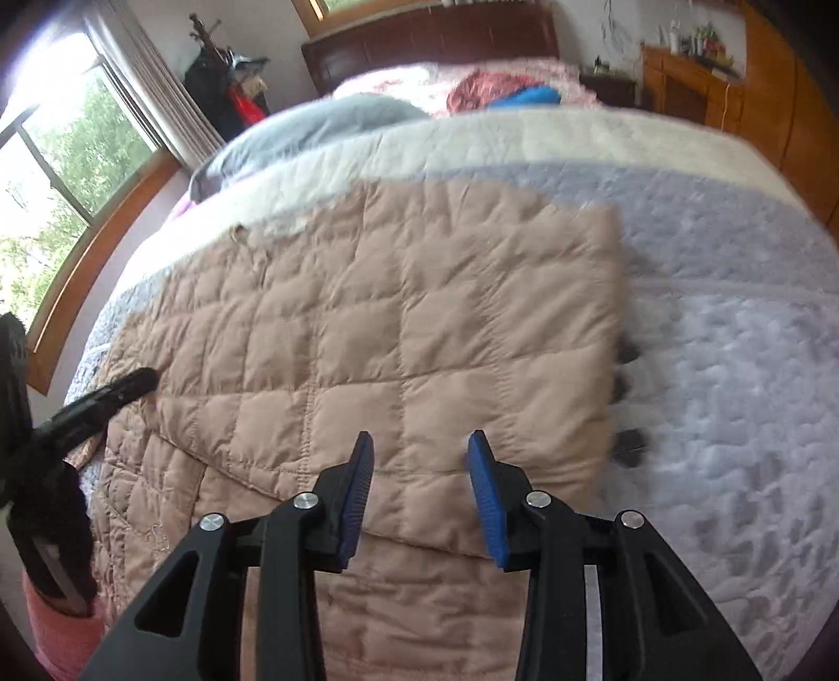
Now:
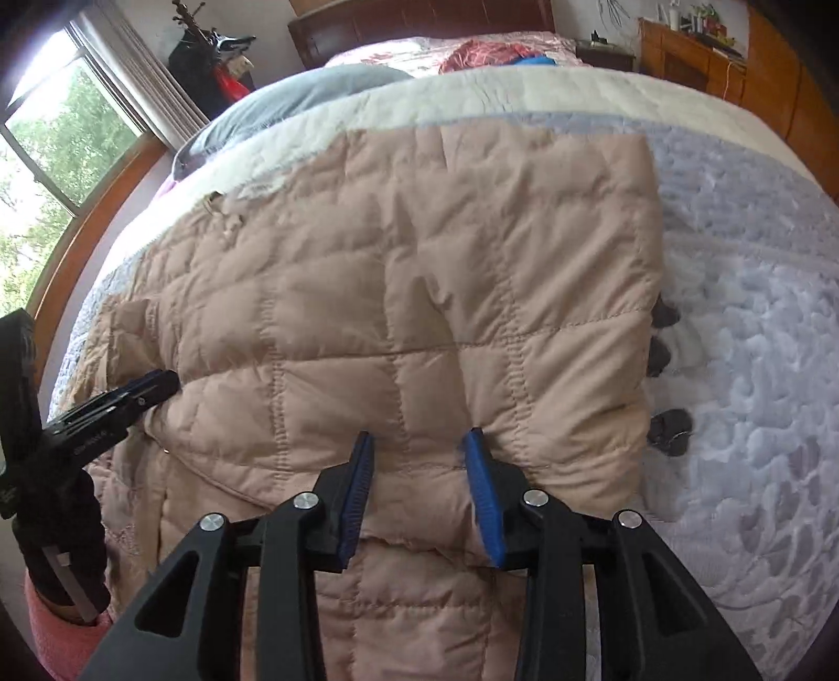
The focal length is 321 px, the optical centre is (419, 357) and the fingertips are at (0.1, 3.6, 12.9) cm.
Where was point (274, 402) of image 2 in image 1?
[305, 419]
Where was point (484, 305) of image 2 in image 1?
[478, 336]
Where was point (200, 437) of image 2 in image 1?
[238, 448]
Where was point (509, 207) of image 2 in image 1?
[501, 265]
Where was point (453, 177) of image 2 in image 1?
[457, 239]
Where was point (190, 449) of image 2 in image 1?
[228, 458]
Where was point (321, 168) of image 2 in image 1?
[341, 216]
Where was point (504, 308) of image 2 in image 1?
[494, 338]
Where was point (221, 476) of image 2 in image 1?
[255, 480]
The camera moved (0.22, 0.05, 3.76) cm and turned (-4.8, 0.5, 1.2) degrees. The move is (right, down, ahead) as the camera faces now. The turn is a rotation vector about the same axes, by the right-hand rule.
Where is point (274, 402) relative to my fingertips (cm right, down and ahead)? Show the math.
Match in image 1: (305, 419)
Lens distortion: too large to triangulate
Estimated depth ≈ 13.0 cm
Right of the camera ≈ -6.4 cm
Down from the camera ≈ 2.0 cm
Offset = (right, down, depth) - fingertips = (-6.4, 2.0, 13.0) - (0.1, 3.6, 12.9) = (-6.5, -1.6, 0.1) cm
Would the fingertips close on that exact spot? no
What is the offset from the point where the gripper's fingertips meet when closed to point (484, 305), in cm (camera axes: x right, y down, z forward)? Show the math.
Match in image 1: (478, 336)
Lens distortion: small
Corrected for the turn = (478, 336) rotated by (4.8, -0.5, -1.2) degrees = (475, 308)
Parallax in x = 475 - 484 = -9 px, too small to triangulate
Estimated depth ≈ 11.6 cm
Right of the camera = (x - centre x) × depth / focal length = (484 - 419) × 11.6 / 321 = 2.3 cm
Down from the camera = (y - centre y) × depth / focal length = (305 - 357) × 11.6 / 321 = -1.9 cm
Offset = (right, down, depth) - fingertips = (2.3, -1.9, 11.6) - (0.1, 3.6, 12.9) = (2.2, -5.5, -1.3) cm
Would the fingertips close on that exact spot? no
